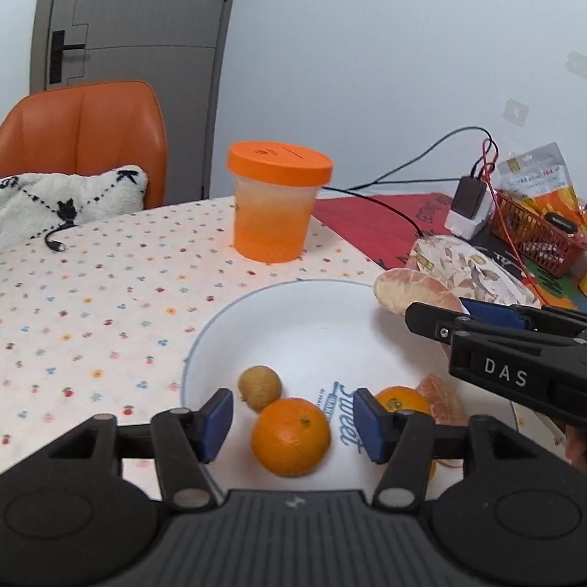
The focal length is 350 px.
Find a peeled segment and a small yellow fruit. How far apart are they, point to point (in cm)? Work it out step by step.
Peeled segment: pixel (441, 399), depth ~ 21.1 cm
Small yellow fruit: pixel (259, 388), depth ~ 19.6 cm
Gap across the image ~ 11.7 cm
Depth gap = 21.1 - 19.6 = 1.5 cm
Total distance = sqrt(gap across the image**2 + depth gap**2) = sqrt(11.7**2 + 1.5**2) = 11.8 cm
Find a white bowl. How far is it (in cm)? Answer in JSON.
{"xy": [214, 328], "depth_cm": 21.1}
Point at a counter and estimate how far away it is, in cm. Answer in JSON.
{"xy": [41, 328], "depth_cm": 22.8}
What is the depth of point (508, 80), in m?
0.527
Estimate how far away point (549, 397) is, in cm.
10.0
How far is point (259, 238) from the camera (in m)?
0.337
